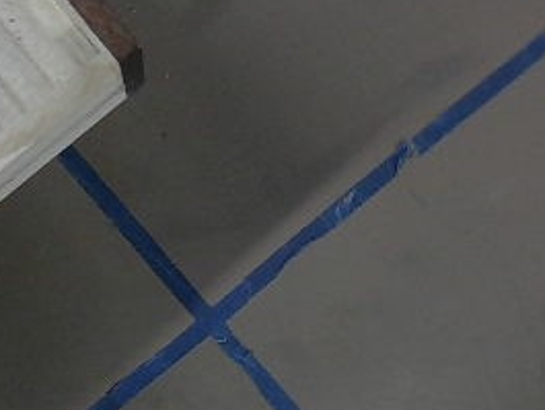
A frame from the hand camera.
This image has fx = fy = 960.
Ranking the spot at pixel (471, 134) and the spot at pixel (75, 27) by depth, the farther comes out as the spot at pixel (471, 134).
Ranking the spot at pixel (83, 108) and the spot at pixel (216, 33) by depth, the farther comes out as the spot at pixel (216, 33).
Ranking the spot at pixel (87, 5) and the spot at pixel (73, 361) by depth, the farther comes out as the spot at pixel (73, 361).
